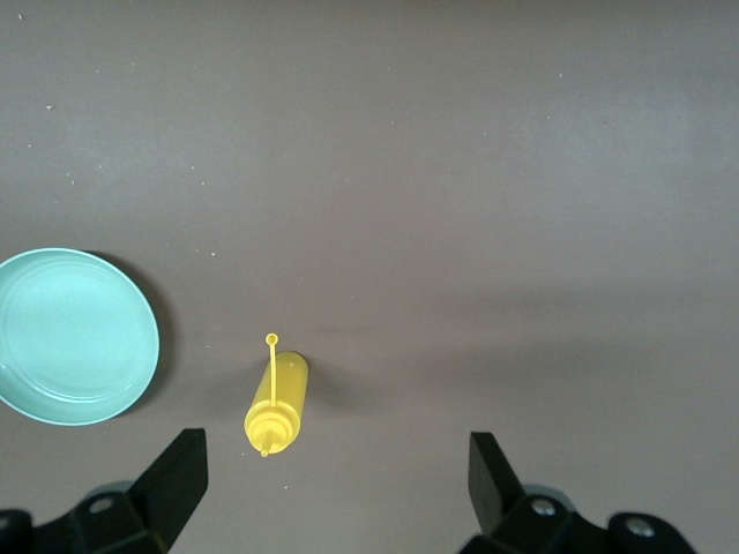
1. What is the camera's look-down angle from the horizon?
Approx. 81 deg.
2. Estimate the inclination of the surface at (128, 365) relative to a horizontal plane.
Approx. 11 deg.
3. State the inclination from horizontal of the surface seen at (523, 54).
Approx. 0 deg.
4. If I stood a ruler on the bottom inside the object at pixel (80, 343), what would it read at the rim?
Approx. 0.7 inches.
